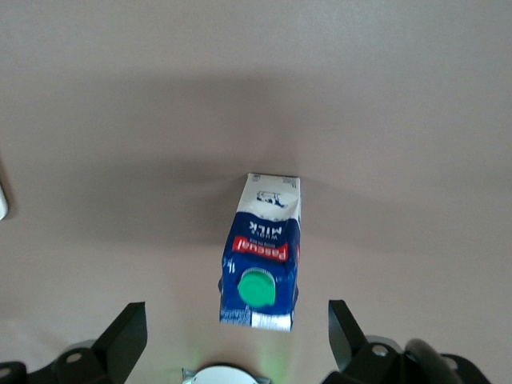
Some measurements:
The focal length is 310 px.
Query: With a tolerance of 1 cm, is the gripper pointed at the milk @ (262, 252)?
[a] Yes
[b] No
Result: [b]
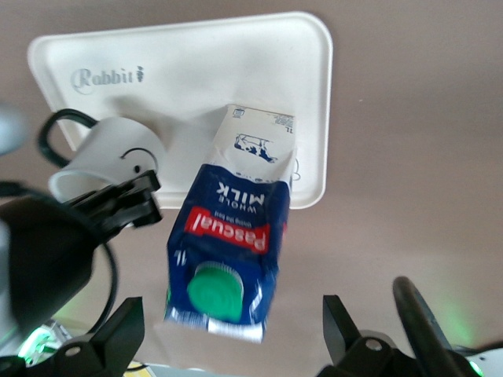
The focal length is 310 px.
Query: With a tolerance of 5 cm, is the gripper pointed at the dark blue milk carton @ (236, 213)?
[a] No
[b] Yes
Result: [b]
